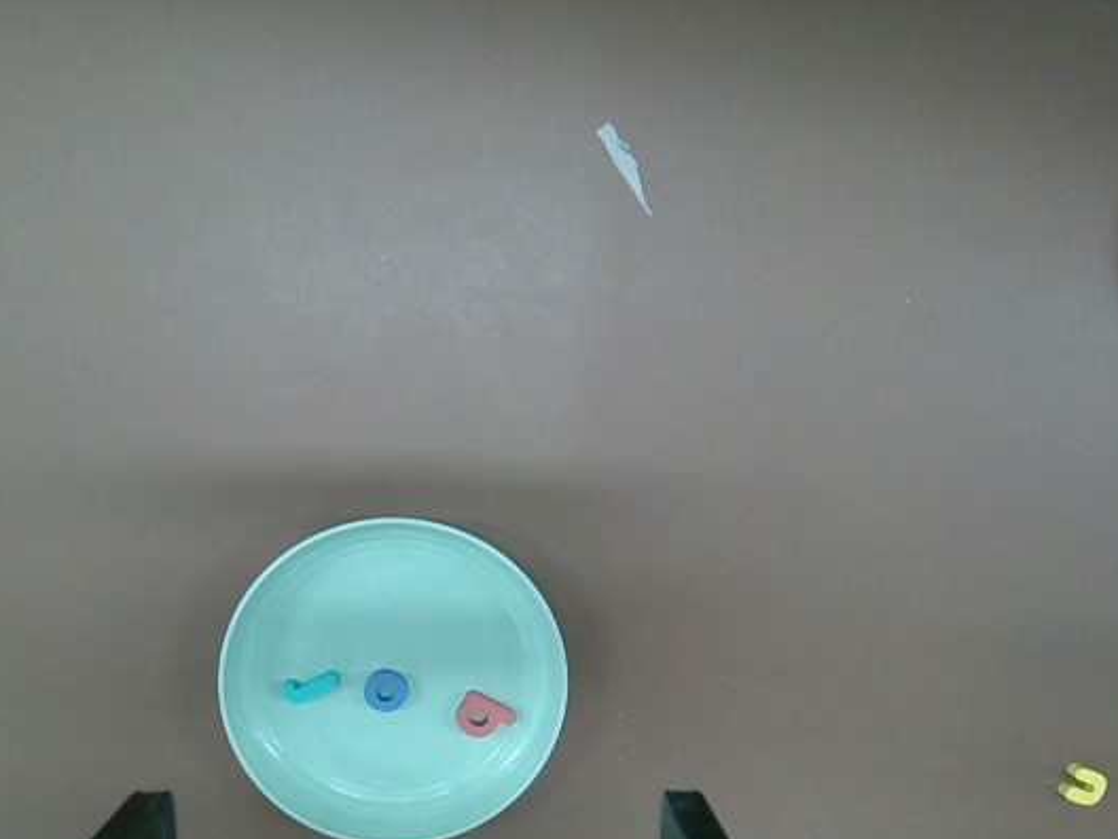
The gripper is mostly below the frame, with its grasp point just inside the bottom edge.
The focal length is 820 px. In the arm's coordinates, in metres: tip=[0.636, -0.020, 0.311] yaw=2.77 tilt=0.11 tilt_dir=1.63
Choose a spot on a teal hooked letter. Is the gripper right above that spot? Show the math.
Teal hooked letter: at (308, 689)
Spot straight below the gripper: (428, 502)
Gap right in the picture ≈ -0.074 m
Gap up in the picture ≈ -0.105 m
Picture right, in the arm's axes = (cos(yaw), sin(yaw)) = (cos(2.77), sin(2.77)) = (-0.932, 0.363)
Picture up, in the arm's axes = (-sin(yaw), cos(yaw)) = (-0.363, -0.932)
Move = gap right * picture right + gap up * picture up = -0.074 * (-0.932, 0.363) + (-0.105) * (-0.363, -0.932) = (0.107, 0.071) m
New position = tip + move = (0.636, -0.020) + (0.107, 0.071) = (0.743, 0.051) m
Length of the move = sqrt(0.107^2 + 0.071^2) = 0.128 m
Lined up (within 0.02 m)? 0.128 >= 0.02, so no
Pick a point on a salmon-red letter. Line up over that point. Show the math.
Salmon-red letter: at (479, 715)
Spot straight below the gripper: (428, 502)
Gap right in the picture ≈ 0.026 m
Gap up in the picture ≈ -0.128 m
Picture right, in the arm's axes = (cos(yaw), sin(yaw)) = (cos(2.77), sin(2.77)) = (-0.932, 0.363)
Picture up, in the arm's axes = (-sin(yaw), cos(yaw)) = (-0.363, -0.932)
Move = gap right * picture right + gap up * picture up = 0.026 * (-0.932, 0.363) + (-0.128) * (-0.363, -0.932) = (0.022, 0.129) m
New position = tip + move = (0.636, -0.020) + (0.022, 0.129) = (0.658, 0.109) m
Length of the move = sqrt(0.022^2 + 0.129^2) = 0.131 m
Lined up to begin with (within 0.02 m)? 0.131 >= 0.02, so no
